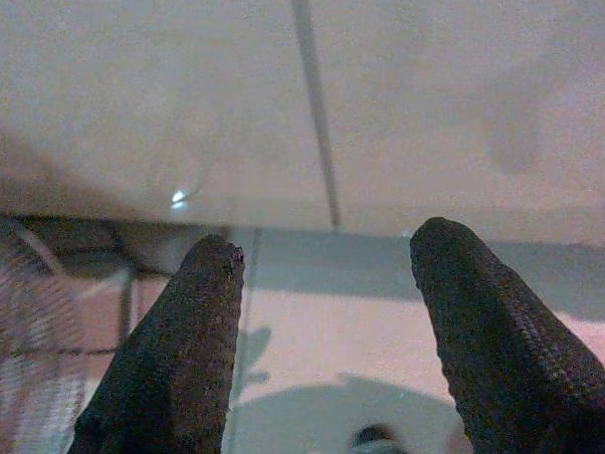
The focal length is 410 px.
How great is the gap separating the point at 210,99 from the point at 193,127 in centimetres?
5.2

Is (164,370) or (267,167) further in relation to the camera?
(267,167)

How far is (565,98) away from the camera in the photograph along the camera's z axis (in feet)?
0.744

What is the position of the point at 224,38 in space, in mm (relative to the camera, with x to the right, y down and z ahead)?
(-41, -100, 213)

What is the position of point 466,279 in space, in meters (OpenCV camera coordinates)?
(0.031, 0.010, 0.077)

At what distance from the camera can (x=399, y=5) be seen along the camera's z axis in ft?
0.580

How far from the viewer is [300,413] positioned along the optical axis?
63.3 cm

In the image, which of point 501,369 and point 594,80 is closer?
point 501,369

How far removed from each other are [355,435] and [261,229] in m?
0.362

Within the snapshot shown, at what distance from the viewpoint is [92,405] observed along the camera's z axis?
0.194 ft

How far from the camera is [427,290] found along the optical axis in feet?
0.320

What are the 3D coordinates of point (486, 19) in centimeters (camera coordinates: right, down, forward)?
(8.2, -9.2, 17.8)

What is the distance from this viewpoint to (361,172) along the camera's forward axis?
369 millimetres

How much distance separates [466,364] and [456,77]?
188 mm

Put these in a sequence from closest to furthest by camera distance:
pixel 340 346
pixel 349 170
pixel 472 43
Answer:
pixel 472 43, pixel 349 170, pixel 340 346

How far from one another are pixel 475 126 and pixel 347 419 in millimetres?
508

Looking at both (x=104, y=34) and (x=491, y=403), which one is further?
(x=104, y=34)

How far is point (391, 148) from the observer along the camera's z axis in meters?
0.316

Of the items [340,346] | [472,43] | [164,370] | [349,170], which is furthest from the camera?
[340,346]

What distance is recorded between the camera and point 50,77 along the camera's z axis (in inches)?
10.64

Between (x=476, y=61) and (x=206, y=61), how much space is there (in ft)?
0.488

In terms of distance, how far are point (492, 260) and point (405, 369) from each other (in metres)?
0.598

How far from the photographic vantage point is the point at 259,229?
718mm
